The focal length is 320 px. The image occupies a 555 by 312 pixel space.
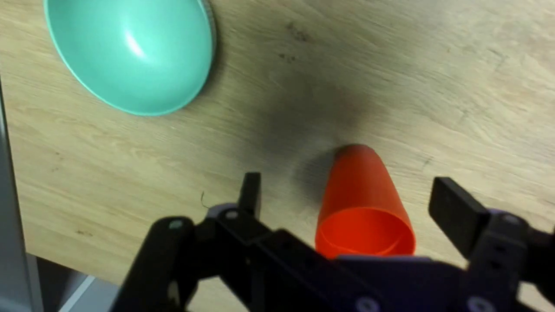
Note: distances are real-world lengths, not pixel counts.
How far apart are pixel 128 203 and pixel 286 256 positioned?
446mm

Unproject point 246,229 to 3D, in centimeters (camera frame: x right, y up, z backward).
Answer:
(-1.1, -2.4, -10.8)

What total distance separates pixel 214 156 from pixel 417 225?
27.4cm

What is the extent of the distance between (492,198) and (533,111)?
0.354ft

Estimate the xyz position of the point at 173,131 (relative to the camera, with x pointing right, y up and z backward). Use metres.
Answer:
(-0.132, 0.031, -0.396)

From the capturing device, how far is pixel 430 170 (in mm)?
366

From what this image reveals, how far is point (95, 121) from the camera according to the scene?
410mm

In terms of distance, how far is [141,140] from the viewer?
16.17 inches

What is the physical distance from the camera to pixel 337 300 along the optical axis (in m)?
0.070

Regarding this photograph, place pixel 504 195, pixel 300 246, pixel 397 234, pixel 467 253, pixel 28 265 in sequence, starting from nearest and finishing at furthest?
pixel 300 246 < pixel 467 253 < pixel 397 234 < pixel 504 195 < pixel 28 265

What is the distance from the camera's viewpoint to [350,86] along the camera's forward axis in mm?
335

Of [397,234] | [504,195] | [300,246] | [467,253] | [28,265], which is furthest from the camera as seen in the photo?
[28,265]

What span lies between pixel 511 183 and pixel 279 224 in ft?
0.923

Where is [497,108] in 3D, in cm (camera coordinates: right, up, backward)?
(22.0, 4.9, -32.1)

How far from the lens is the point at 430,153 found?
0.356m

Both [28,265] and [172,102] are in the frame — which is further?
[28,265]

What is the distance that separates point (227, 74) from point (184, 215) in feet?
0.735

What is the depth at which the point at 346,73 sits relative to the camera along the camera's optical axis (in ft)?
1.079

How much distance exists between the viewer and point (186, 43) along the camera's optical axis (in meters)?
0.335

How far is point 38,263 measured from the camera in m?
0.615

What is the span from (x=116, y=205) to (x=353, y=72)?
0.386 m

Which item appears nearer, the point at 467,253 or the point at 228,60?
the point at 467,253

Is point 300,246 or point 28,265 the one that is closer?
point 300,246
